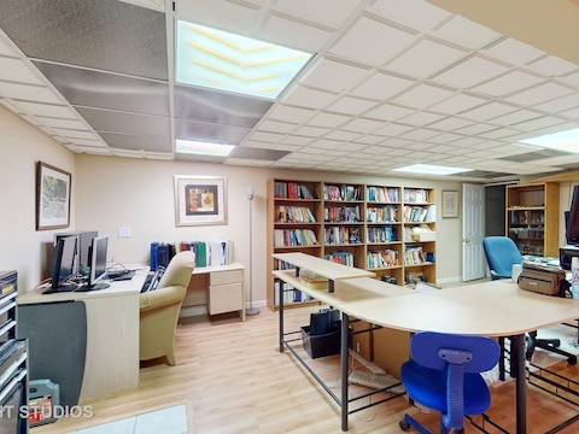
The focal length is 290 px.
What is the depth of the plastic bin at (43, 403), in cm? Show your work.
Endpoints: (43, 378), (43, 424)
True span ≈ 32.1 cm
Span in the image = 424 - 378 = 46 px
Distance = focal length · true span / span in the image = 290 · 32.1 / 46 = 202.4 cm
